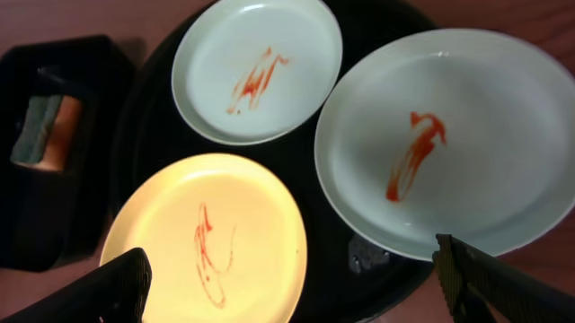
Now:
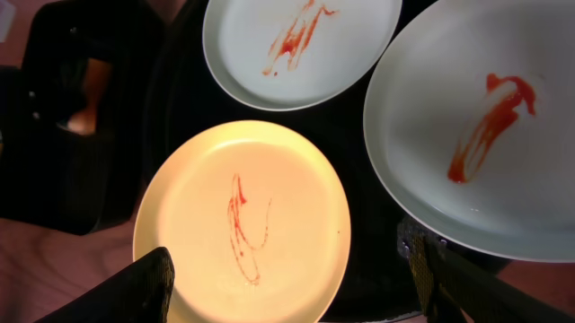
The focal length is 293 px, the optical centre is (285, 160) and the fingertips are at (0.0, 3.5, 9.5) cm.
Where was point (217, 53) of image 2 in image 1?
[185, 93]
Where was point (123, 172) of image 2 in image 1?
[89, 206]
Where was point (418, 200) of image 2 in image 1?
[363, 219]
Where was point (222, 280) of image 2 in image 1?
[189, 305]
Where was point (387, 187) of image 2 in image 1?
[337, 209]
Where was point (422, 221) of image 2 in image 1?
[369, 237]
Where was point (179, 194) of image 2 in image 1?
[146, 225]
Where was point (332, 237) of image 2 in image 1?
[290, 258]
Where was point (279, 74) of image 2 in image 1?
[242, 112]
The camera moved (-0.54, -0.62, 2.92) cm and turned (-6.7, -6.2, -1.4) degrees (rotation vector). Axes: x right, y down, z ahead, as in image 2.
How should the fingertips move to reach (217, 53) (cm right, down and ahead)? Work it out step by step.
Same point in image 1: (185, 93)
Lens distortion: small
With the camera's turn undone = (185, 93) rotated by (6.7, 6.2, 1.4) degrees = (219, 56)
Disparity in y = 56 - 53 = 3 px, too small to triangulate
Estimated depth: about 29.2 cm
Right of the camera = (x - centre x) * depth / focal length = (217 - 285) * 29.2 / 293 = -6.8 cm
Down from the camera = (y - centre y) * depth / focal length = (53 - 160) * 29.2 / 293 = -10.7 cm
Offset = (right, down, depth) - fingertips = (-6.8, -10.7, 29.2) - (0.0, 3.5, 9.5) = (-6.8, -14.2, 19.7) cm
Between the fingers? no
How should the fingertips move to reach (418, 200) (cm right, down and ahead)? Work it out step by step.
Same point in image 1: (363, 219)
Lens distortion: small
With the camera's turn undone = (363, 219) rotated by (6.7, 6.2, 1.4) degrees = (395, 188)
Disparity in x = 395 - 418 = -23 px
Pixels from centre = 395 - 285 = 110 px
Depth = (focal length * move right - pixels from centre * move ahead) / disparity = (293 * (-0.54) - 110 * 2.92) / (-23) = (-158.22 - 321.2) / (-23) = -479.42 / (-23) = 20.8 cm
Right of the camera = (x - centre x) * depth / focal length = (418 - 285) * 20.8 / 293 = 9.4 cm
Down from the camera = (y - centre y) * depth / focal length = (200 - 160) * 20.8 / 293 = 2.8 cm
Offset = (right, down, depth) - fingertips = (9.4, 2.8, 20.8) - (0.0, 3.5, 9.5) = (9.4, -0.7, 11.3) cm
Between the fingers? no
